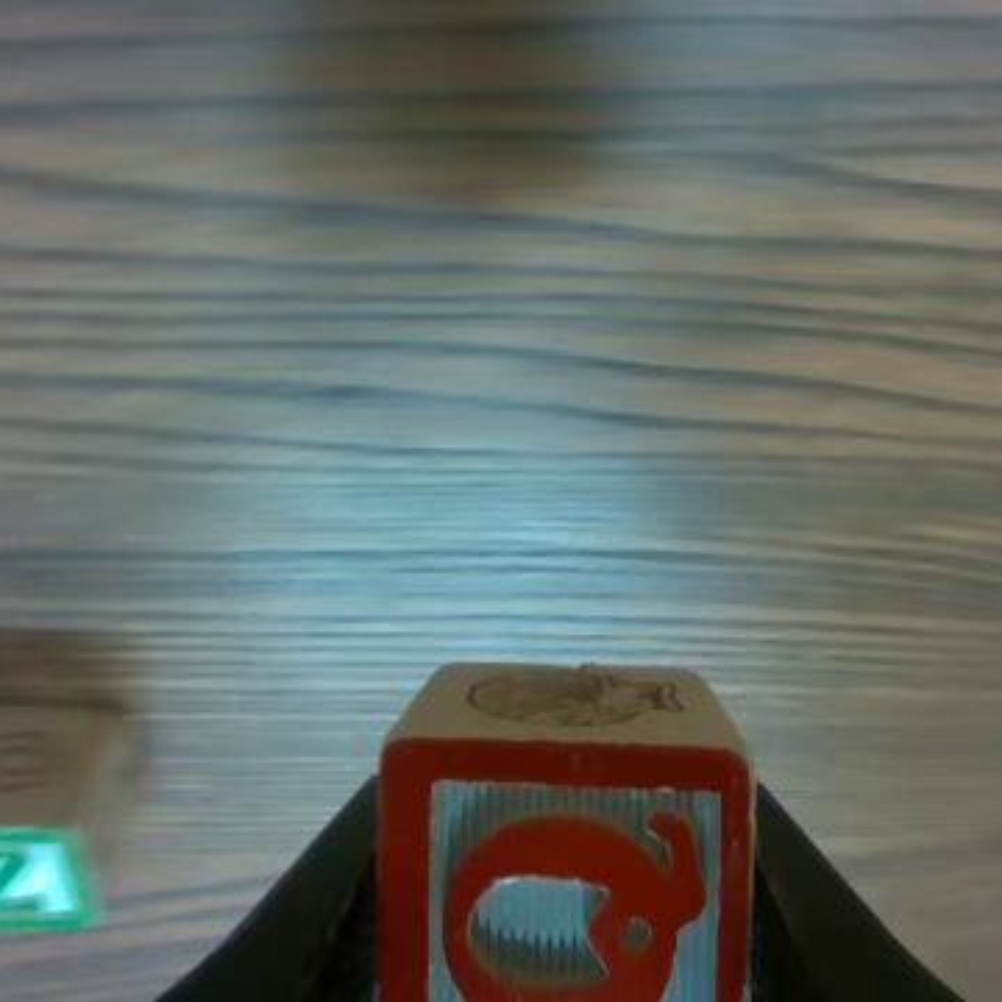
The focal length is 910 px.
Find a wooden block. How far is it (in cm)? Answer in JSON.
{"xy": [563, 836], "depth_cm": 7.3}
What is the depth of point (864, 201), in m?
0.140
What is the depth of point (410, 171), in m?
0.132
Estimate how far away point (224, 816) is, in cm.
20.5
